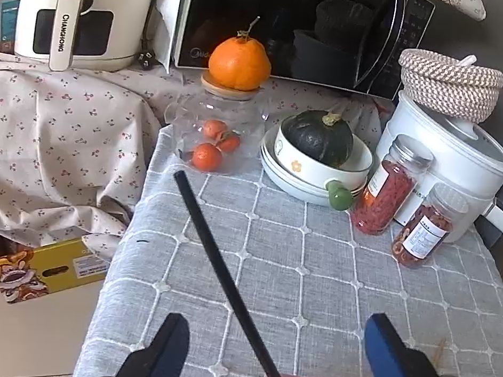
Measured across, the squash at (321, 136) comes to 10 cm.
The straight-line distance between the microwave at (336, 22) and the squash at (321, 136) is 22 cm.
